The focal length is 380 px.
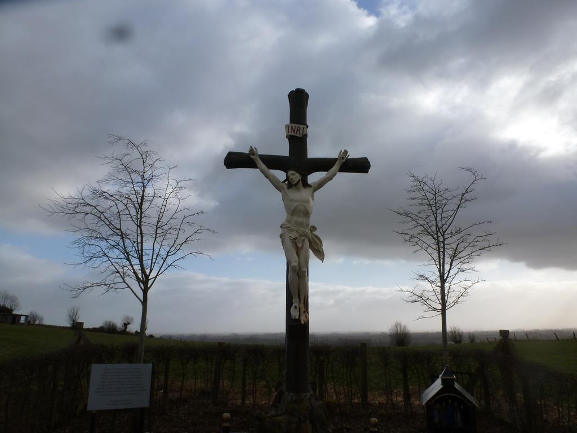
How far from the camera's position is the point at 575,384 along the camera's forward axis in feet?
20.1

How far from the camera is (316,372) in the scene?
30.4ft

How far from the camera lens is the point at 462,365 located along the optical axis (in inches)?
337

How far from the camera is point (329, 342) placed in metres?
10.3

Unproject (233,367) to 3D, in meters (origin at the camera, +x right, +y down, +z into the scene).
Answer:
(-1.35, 3.72, 9.38)

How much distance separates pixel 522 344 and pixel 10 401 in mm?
21356

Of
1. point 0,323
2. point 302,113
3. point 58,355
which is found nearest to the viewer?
point 302,113

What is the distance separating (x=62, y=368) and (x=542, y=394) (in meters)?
9.32

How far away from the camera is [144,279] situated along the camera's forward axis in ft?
26.1

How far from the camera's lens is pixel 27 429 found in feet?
22.9

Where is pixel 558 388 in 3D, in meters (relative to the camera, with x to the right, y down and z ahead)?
(4.58, 2.92, 6.48)

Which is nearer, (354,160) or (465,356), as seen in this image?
(354,160)

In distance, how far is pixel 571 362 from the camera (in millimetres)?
13164

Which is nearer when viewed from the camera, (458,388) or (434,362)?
(458,388)

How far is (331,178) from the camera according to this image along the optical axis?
5742 millimetres

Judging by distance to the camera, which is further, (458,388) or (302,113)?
(302,113)

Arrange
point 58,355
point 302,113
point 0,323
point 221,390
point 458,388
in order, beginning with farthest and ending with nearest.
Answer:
point 0,323
point 221,390
point 58,355
point 302,113
point 458,388

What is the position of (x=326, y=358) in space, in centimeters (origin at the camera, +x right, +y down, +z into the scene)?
(94, 352, 945)

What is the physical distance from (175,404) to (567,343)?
800 inches

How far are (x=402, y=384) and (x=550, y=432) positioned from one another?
3.75m

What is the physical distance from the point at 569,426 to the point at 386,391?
3.44 meters

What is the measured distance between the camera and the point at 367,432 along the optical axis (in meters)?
7.01

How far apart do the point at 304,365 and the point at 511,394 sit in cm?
514
